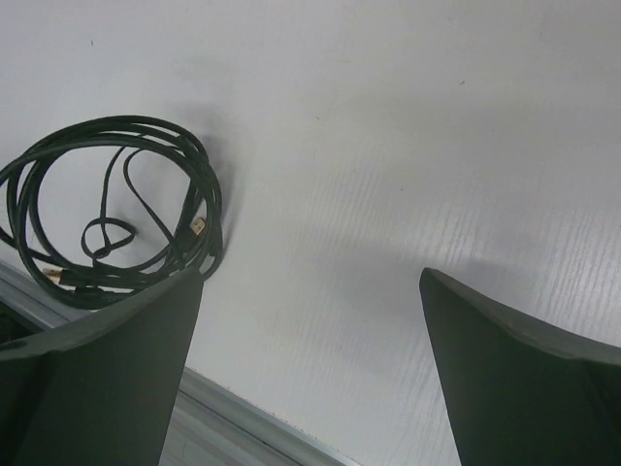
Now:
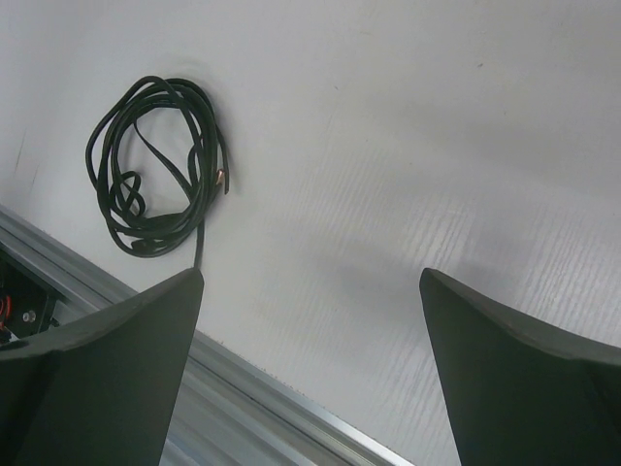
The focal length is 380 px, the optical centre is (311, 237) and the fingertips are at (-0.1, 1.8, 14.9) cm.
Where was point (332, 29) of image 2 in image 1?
[309, 59]
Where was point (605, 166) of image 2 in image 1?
[610, 157]
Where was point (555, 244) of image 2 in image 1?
[569, 238]
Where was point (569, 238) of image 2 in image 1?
[582, 231]
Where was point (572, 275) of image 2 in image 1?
[590, 272]
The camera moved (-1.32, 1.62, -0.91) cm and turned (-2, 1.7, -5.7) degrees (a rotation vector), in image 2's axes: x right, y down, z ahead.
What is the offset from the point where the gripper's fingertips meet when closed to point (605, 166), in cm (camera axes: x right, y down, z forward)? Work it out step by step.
Same point in image 1: (610, 157)
Lens distortion: small
With the camera's turn undone = (610, 157) rotated by (2, -1.7, 5.7) degrees = (601, 174)
Shift in y = 174 − 166 = 8 px, too small to triangulate
Depth ≈ 21.1 cm
Right of the camera ≈ 16.6 cm
Down from the camera ≈ -4.0 cm
Offset = (right, down, depth) − fingertips = (16.6, -4.0, 21.1) − (-0.1, 1.8, 14.9) = (16.7, -5.8, 6.2) cm
Between the fingers? no
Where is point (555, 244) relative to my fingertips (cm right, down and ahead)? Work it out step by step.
Same point in image 1: (569, 238)
Lens distortion: small
With the camera's turn undone = (569, 238) rotated by (2, -1.7, 5.7) degrees = (552, 249)
Shift in y = 249 − 244 = 5 px, too small to triangulate
Depth ≈ 21.9 cm
Right of the camera = (x − centre x) × depth / focal length = (555 − 311) × 21.9 / 380 = 14.1 cm
Down from the camera = (y − centre y) × depth / focal length = (244 − 237) × 21.9 / 380 = 0.4 cm
Offset = (right, down, depth) − fingertips = (14.1, 0.4, 21.9) − (-0.1, 1.8, 14.9) = (14.2, -1.4, 7.0) cm
Between the fingers? no
